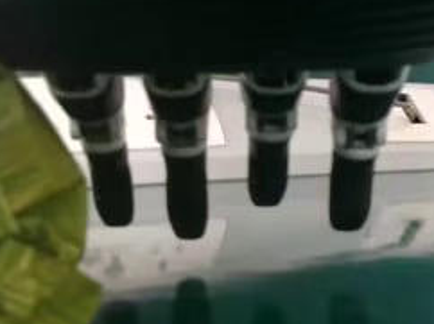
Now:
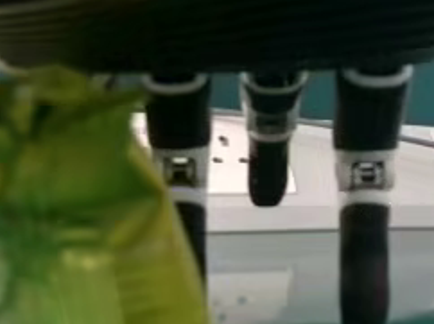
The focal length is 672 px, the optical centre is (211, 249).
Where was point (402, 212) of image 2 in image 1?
[326, 159]
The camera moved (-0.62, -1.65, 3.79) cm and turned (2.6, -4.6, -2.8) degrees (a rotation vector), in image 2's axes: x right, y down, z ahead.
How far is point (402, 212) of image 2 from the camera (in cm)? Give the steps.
In image 1: (326, 159)
Lens distortion: too large to triangulate
Depth ≈ 55.7 cm
